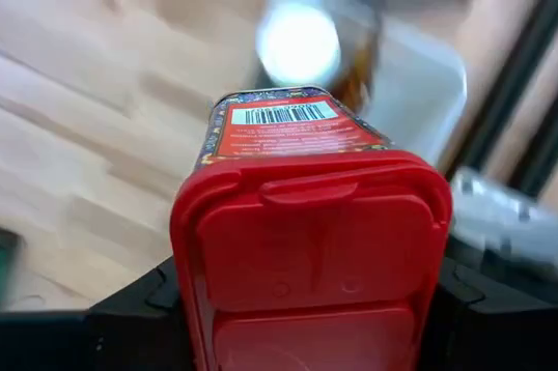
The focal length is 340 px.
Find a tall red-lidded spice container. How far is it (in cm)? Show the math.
Position in the image: (302, 207)
Endpoints: (170, 230), (447, 230)
Size in the image = 447 - 170 = 277 px
True size ≈ 4.8 cm
Distance = focal length * true size / size in the image = 340 * 4.8 / 277 = 5.9 cm
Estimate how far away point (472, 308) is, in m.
0.061
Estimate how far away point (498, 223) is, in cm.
28.5
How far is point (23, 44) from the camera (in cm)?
29.8
